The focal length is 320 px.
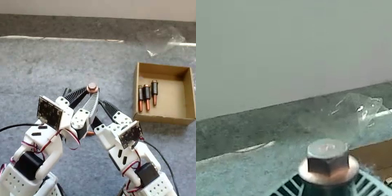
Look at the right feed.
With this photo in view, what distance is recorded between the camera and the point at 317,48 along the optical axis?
21.42 inches

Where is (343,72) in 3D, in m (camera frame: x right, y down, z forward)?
(0.090, -0.048, 0.589)

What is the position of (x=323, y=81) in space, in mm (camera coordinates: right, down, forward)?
(52, -30, 578)

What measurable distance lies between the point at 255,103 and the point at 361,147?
0.22 metres

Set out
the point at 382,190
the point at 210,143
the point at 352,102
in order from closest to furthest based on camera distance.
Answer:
1. the point at 382,190
2. the point at 210,143
3. the point at 352,102

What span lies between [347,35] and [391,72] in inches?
5.79

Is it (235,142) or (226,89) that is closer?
(235,142)

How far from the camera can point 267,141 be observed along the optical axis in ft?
1.52

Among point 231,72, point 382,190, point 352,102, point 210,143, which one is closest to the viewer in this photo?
point 382,190

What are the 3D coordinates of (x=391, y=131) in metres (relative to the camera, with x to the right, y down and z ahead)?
(0.150, 0.051, 0.484)

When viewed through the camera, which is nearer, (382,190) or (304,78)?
(382,190)

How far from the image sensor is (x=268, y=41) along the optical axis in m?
0.50

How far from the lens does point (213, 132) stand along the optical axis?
48.2cm

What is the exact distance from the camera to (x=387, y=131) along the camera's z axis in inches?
19.01

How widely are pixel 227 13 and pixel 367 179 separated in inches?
15.68

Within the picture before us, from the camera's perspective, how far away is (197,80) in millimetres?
482

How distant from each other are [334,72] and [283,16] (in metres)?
0.14

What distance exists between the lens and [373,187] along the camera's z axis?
0.10m

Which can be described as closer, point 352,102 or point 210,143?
point 210,143

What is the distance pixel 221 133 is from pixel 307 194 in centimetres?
38.5

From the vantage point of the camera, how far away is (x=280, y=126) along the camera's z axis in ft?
1.64

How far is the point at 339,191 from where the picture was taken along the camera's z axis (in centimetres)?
10.6
